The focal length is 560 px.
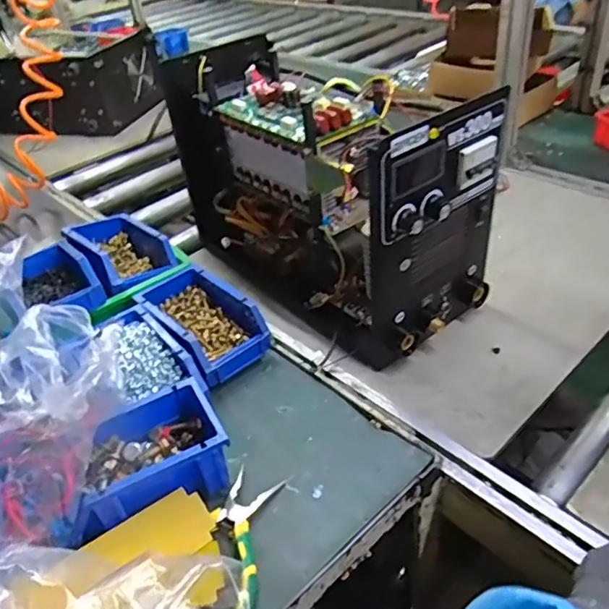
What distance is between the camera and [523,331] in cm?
74.2

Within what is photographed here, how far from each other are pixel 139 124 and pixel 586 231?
1.08 meters

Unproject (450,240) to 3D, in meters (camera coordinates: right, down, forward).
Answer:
(0.174, -0.076, 0.669)

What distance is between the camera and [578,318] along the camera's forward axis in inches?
29.92

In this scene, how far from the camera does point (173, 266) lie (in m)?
0.78

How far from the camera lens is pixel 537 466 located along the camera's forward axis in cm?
83.8

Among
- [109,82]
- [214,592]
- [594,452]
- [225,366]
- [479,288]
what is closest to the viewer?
[214,592]

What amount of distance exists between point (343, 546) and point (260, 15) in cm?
230.0

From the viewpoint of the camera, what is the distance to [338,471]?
0.58 meters

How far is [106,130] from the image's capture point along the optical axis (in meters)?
1.44

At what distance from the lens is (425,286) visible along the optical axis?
679 millimetres

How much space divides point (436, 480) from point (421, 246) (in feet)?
0.83

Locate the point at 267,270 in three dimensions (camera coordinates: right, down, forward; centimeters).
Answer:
(-5.9, -5.5, 90.4)

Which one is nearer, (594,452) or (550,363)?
(594,452)

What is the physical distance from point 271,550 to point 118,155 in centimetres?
115.1

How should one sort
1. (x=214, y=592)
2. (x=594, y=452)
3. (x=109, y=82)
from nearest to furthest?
(x=214, y=592)
(x=594, y=452)
(x=109, y=82)

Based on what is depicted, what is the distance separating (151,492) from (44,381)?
0.15m

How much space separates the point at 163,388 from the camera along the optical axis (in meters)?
0.62

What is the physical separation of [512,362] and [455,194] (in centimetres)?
21.8

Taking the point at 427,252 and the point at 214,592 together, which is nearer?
the point at 214,592

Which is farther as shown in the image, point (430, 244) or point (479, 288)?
point (479, 288)

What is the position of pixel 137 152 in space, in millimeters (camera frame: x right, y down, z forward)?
(-412, -376, 1394)

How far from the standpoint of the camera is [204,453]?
52.5cm
